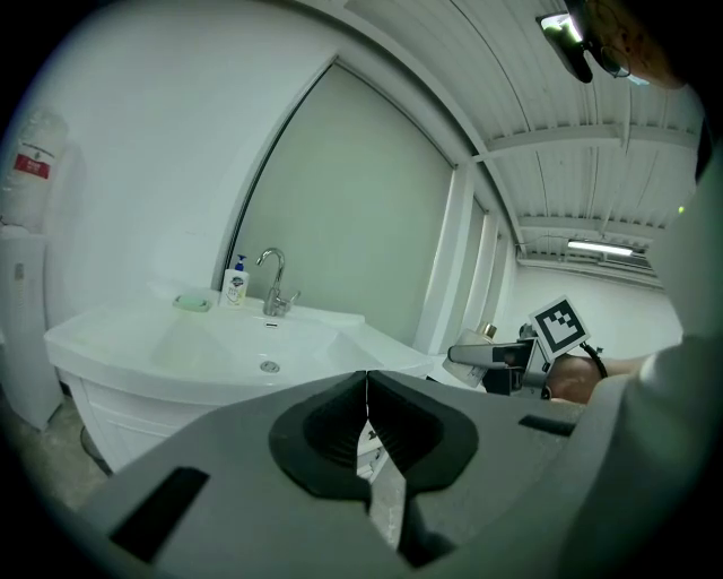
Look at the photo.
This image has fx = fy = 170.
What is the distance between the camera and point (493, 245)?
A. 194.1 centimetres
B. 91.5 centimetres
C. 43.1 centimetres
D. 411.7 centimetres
A
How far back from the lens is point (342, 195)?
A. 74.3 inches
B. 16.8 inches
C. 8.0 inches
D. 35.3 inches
D
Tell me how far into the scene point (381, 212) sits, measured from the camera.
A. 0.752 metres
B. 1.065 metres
B
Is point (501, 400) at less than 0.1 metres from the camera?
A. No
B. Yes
B
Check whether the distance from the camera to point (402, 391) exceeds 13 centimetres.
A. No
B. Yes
A
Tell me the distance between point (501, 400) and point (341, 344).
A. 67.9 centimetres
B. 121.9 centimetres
A
